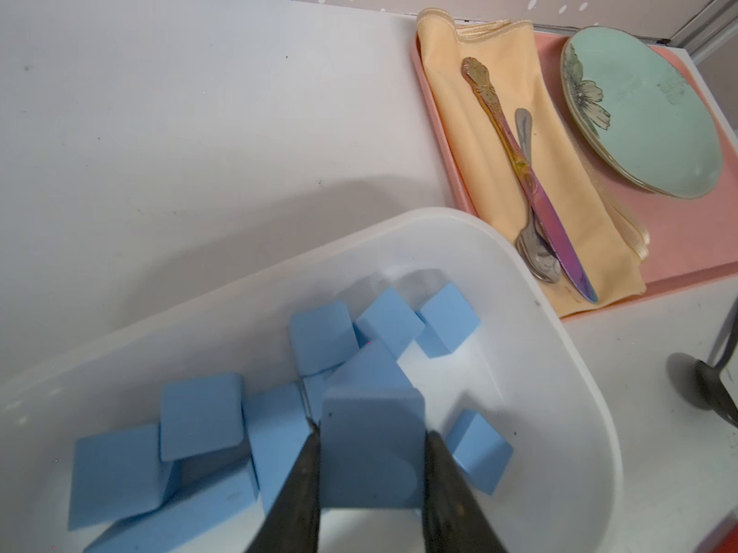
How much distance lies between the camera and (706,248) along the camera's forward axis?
12.10 inches

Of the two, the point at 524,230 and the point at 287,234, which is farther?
the point at 524,230

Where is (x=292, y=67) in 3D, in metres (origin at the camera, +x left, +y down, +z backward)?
(0.061, -0.155, -0.244)

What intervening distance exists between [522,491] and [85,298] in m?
0.255

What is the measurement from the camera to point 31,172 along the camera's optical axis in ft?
0.581

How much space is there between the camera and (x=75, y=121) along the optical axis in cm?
19.1

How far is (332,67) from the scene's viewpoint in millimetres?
254

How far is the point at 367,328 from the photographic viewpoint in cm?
16.7

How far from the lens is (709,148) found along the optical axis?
321 mm

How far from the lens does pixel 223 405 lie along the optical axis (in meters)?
0.141

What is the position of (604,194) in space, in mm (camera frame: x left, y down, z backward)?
(-214, -70, -279)

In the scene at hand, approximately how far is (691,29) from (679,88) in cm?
19.5

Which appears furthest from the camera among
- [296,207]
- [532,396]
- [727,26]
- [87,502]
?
[727,26]

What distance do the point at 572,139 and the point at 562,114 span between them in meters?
0.031

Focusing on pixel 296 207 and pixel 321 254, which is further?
pixel 296 207

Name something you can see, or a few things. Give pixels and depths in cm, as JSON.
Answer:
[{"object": "black spoon", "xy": [706, 383], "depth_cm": 24.3}, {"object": "white tub", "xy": [554, 334], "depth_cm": 16.0}, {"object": "blue building block", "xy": [372, 444], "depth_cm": 9.1}]

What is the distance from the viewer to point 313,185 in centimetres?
22.0

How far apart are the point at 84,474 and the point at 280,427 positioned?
0.245 feet
